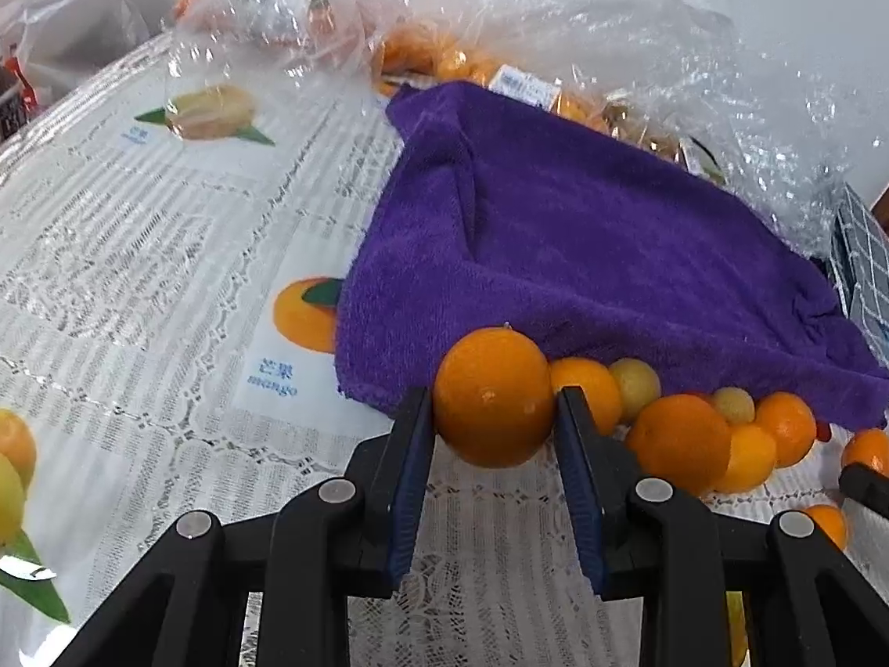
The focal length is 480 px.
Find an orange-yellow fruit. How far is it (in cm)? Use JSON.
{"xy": [494, 385], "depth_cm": 11.2}
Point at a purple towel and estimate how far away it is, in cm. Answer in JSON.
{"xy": [516, 216], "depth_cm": 27.4}
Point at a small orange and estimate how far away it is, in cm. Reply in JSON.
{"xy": [681, 438], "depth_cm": 15.1}
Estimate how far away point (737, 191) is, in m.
0.386
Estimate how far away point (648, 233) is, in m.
0.329
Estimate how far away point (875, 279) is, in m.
0.427
